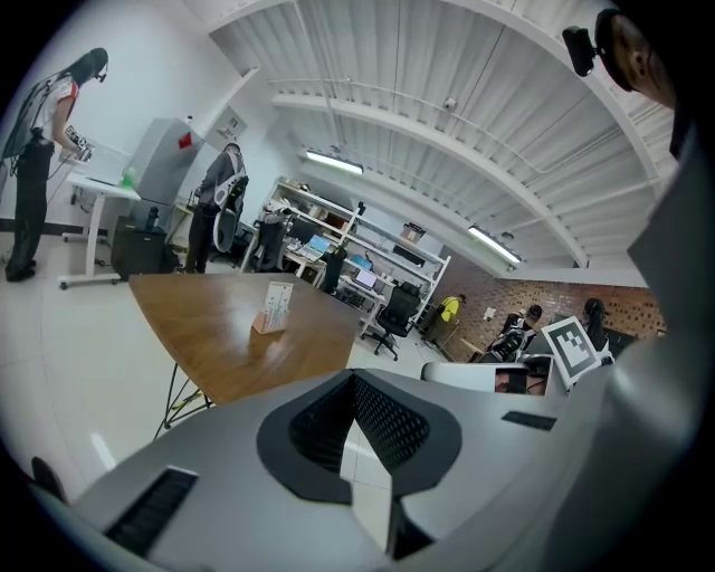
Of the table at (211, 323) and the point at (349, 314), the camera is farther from the point at (349, 314).
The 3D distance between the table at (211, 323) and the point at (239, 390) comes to 20 cm.
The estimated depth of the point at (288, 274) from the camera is 116 cm.
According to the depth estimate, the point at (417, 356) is 314 cm from the camera.
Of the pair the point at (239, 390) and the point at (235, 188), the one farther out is the point at (235, 188).
